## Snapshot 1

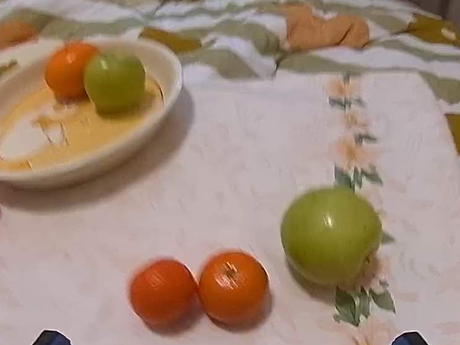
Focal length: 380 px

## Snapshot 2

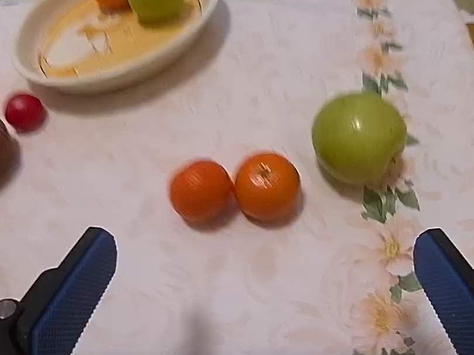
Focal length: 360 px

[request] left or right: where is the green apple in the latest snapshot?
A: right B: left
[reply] A: right
